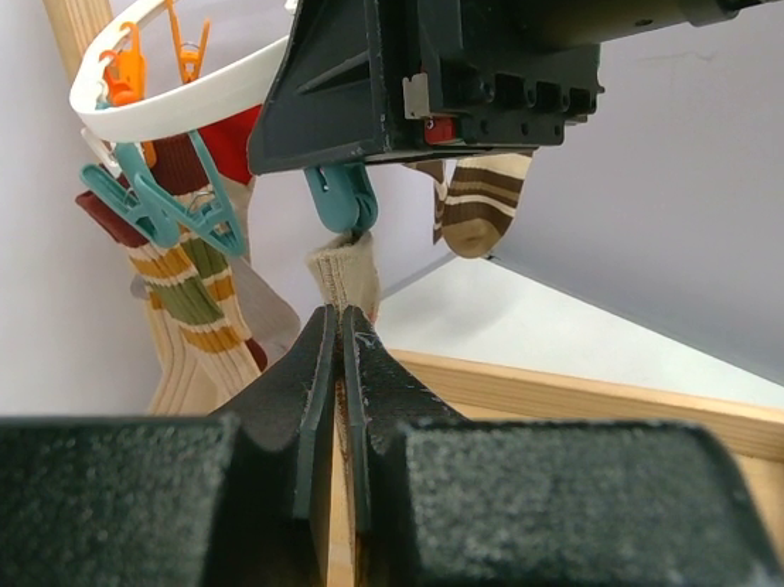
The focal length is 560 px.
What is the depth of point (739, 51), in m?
0.539
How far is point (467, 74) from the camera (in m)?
0.125
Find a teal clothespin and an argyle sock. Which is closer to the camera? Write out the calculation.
Teal clothespin: pixel (340, 198), depth ≈ 18.0 cm
Argyle sock: pixel (346, 273), depth ≈ 15.9 cm
Compare the depths: 15.9 < 18.0
Closer: argyle sock
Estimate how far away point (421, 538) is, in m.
0.030
